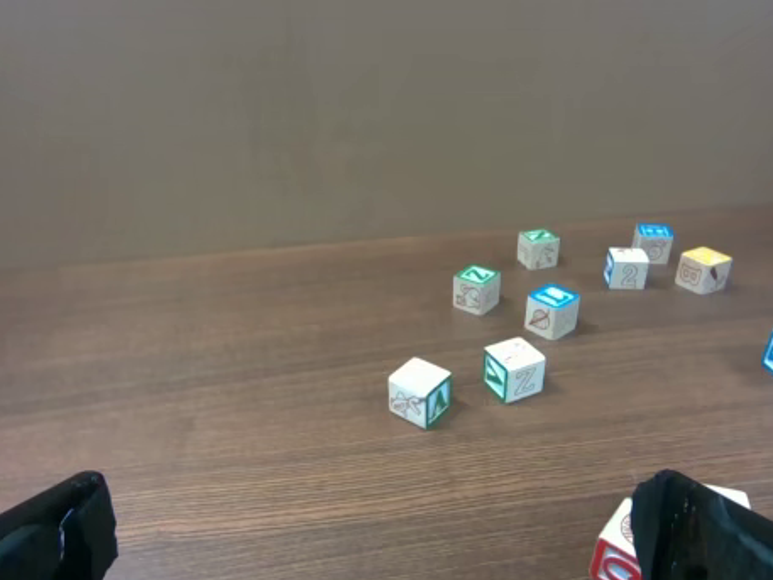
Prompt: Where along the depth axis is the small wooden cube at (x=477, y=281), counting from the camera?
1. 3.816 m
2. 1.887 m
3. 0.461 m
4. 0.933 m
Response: 3

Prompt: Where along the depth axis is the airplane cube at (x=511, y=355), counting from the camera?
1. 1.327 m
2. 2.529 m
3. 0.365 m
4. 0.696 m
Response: 3

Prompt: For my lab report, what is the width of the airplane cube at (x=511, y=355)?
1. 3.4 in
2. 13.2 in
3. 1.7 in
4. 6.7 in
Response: 3

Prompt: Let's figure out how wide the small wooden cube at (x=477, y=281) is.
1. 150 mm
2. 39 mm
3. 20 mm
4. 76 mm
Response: 2

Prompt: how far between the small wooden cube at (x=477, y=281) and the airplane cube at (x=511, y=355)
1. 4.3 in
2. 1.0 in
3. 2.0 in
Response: 1

